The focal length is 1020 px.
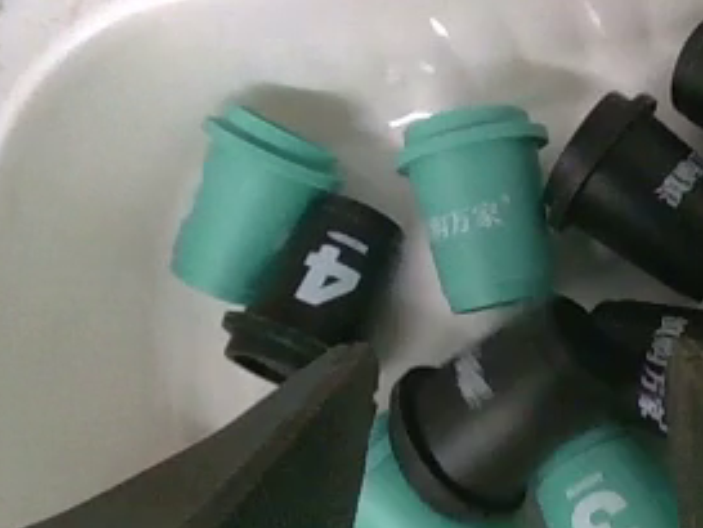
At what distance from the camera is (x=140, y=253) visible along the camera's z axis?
0.272 m

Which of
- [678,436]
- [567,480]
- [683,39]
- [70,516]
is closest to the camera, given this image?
[70,516]

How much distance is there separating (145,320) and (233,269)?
1.43 inches

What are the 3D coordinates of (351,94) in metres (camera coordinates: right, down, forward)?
(0.001, -0.043, 0.258)

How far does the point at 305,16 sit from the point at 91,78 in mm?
50

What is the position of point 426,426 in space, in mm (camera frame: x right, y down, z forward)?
(16, 34, 210)

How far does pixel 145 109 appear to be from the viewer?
25.1cm

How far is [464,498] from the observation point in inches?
8.11

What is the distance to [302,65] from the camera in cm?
25.0

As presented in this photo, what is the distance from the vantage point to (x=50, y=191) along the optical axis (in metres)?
0.243

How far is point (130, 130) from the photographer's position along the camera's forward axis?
0.831 ft

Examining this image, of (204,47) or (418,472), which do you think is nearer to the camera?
(418,472)

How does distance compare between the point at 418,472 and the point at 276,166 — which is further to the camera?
the point at 276,166

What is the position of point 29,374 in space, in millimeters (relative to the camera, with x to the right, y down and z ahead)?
(-69, 24, 235)

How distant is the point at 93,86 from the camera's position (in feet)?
0.785

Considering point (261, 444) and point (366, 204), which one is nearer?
point (261, 444)

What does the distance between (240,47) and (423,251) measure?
0.064m

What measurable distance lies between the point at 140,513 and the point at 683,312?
139 mm

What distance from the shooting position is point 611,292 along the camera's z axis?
0.754ft

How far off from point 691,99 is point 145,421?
156 mm

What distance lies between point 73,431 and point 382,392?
0.071 meters

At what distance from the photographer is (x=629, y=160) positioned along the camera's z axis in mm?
207

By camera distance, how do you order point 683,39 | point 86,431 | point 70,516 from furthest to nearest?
1. point 86,431
2. point 683,39
3. point 70,516
